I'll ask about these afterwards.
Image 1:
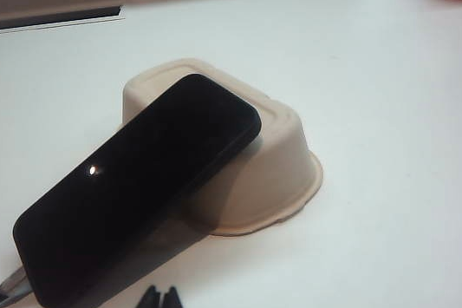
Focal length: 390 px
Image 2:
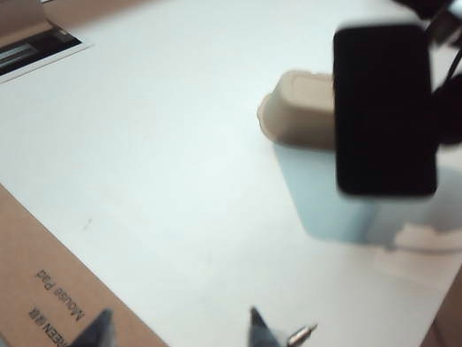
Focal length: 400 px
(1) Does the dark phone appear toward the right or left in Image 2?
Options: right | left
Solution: right
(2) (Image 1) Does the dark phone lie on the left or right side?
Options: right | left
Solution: left
